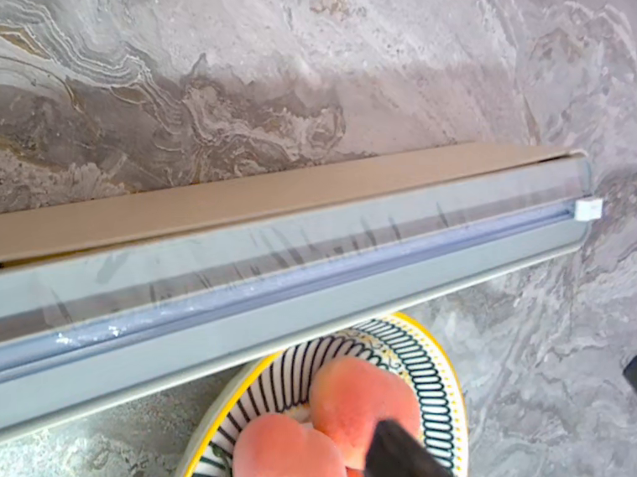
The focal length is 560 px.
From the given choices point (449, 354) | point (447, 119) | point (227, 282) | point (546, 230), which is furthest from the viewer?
point (449, 354)

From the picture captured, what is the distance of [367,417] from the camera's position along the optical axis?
29.9 centimetres

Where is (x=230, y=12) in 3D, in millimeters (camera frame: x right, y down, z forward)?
(-39, -98, 255)

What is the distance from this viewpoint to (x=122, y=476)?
0.26 meters

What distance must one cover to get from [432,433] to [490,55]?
22.0 centimetres

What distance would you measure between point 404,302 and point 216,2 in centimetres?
15.1

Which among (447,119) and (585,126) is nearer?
(447,119)

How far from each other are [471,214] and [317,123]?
0.08 meters

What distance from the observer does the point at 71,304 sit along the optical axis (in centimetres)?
16.3

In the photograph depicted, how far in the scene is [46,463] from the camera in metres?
0.23

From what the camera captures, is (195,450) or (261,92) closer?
(195,450)

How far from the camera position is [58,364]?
16.5 cm

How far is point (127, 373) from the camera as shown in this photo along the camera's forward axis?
18.4 cm

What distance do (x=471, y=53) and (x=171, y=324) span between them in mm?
278

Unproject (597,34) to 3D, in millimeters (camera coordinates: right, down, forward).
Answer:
(200, -147, 489)

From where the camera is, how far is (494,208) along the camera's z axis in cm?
31.2

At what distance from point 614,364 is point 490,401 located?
0.18m

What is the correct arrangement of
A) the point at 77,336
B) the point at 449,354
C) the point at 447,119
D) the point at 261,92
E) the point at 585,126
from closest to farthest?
the point at 77,336 → the point at 261,92 → the point at 447,119 → the point at 449,354 → the point at 585,126

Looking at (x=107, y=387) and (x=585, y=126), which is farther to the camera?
(x=585, y=126)

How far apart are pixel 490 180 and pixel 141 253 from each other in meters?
0.19

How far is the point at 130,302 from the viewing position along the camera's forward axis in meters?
0.18

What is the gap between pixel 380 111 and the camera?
0.34 m

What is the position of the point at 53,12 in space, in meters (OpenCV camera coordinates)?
(-0.101, -0.081, 0.194)
